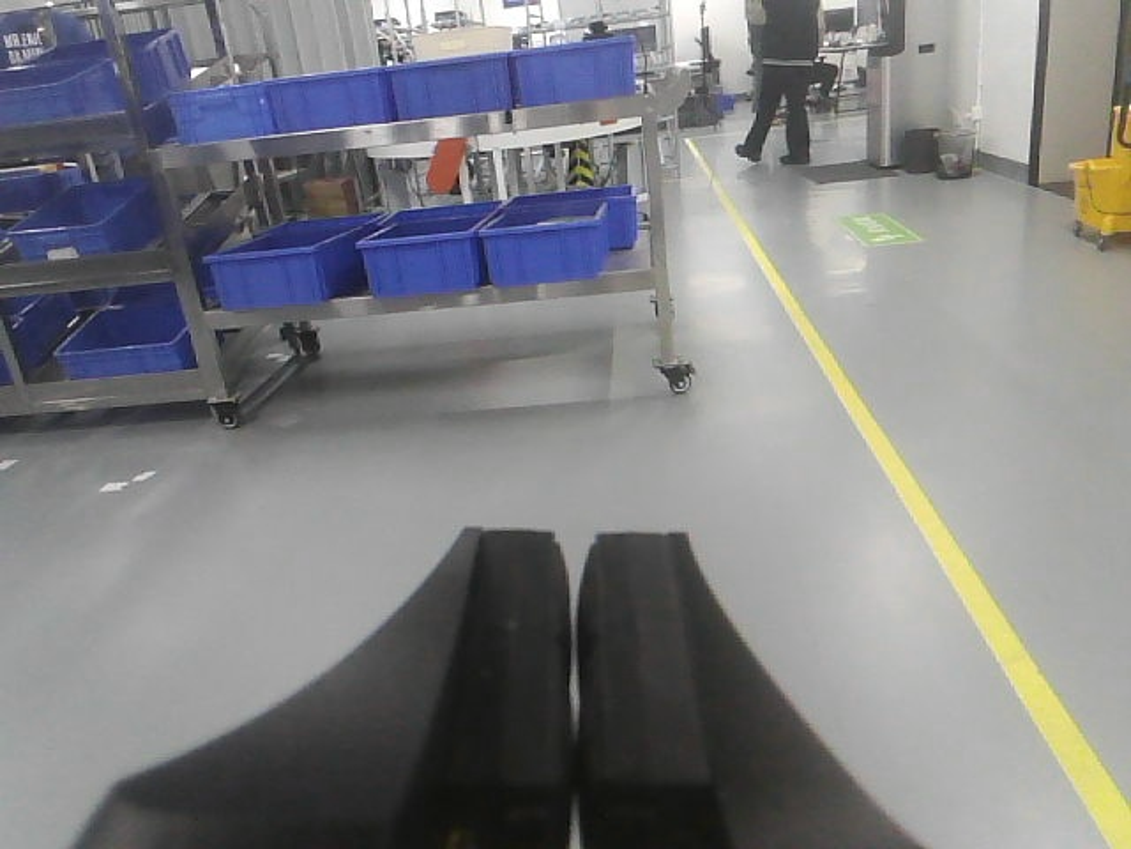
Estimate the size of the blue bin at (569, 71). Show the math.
Real size ≈ 33.3 cm
Edge pixels: (514, 78), (634, 65)
Apparent size = sqrt((634 - 514)^2 + (78 - 65)^2) = 121 px
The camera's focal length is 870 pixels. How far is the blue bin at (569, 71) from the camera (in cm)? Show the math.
Distance from the camera = focal length * real size / apparent size = 870 * 33.3 / 121 = 239.4 cm
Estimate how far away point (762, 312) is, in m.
3.304
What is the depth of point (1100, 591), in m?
1.540
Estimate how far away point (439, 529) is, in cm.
204.1
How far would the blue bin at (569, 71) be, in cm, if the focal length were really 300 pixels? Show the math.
Distance from the camera = focal length * real size / apparent size = 300 * 33.3 / 121 = 82.6 cm
